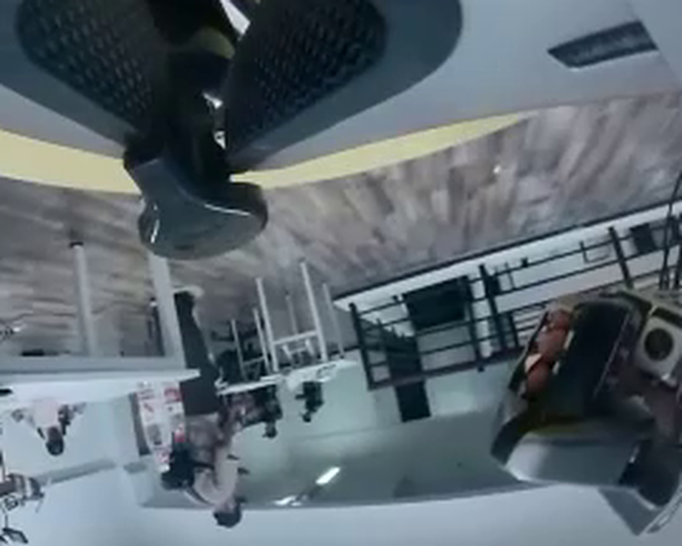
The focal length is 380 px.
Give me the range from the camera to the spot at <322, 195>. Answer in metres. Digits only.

2.39

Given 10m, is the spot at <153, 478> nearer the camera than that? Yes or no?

Yes

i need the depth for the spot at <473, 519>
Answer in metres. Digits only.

3.96

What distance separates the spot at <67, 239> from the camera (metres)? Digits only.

1.74

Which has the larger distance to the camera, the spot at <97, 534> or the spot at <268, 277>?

spot at <97, 534>

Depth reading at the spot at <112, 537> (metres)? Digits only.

4.29

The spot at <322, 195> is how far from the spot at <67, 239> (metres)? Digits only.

1.50

